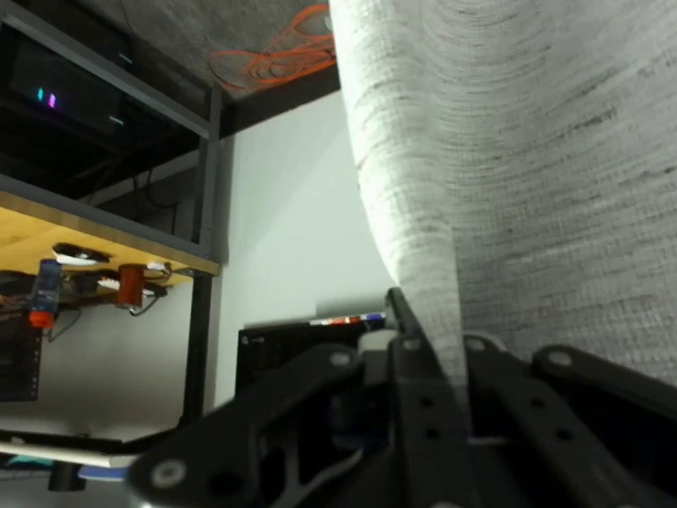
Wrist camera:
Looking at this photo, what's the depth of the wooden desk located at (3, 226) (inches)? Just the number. 59.6
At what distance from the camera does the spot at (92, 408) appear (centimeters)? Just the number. 228.0
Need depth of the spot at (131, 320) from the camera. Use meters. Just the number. 2.269
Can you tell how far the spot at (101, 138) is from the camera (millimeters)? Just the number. 1803
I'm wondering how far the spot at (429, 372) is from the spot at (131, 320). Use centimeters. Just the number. 236.6
